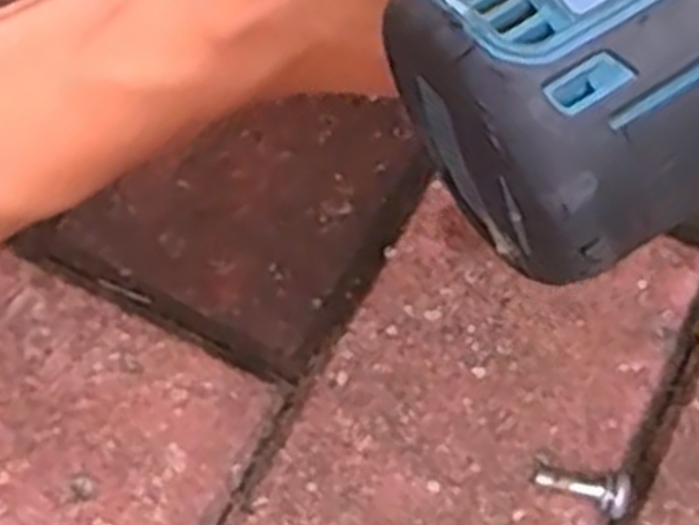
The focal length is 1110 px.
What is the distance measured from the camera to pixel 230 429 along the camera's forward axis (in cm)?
38.3

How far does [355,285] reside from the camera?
1.319 ft

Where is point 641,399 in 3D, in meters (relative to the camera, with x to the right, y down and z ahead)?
(0.101, 0.047, 0.377)

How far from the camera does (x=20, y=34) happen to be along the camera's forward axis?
237mm

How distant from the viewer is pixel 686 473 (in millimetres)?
368

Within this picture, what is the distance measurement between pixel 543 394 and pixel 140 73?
0.202 m

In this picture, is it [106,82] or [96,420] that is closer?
[106,82]

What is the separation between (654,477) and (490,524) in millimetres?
59

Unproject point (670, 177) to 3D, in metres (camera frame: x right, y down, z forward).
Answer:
(0.051, -0.013, 0.173)

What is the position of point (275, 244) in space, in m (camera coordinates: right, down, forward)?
(-0.027, -0.007, 0.407)

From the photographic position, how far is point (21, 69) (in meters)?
0.235

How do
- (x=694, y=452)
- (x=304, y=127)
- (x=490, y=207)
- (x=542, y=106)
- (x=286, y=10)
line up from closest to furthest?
(x=542, y=106) < (x=490, y=207) < (x=286, y=10) < (x=694, y=452) < (x=304, y=127)

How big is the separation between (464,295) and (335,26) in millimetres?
186

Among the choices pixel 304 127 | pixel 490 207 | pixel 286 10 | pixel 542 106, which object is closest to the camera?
pixel 542 106

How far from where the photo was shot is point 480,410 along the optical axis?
38.0 centimetres

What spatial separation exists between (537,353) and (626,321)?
0.112 feet

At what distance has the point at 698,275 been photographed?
391mm

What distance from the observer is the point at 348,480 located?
0.374 meters

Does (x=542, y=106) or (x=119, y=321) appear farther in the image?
(x=119, y=321)

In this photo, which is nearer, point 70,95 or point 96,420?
point 70,95

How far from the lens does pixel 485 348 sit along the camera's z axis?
0.387m

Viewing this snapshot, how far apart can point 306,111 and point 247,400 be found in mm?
114

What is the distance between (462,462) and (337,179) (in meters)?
0.115
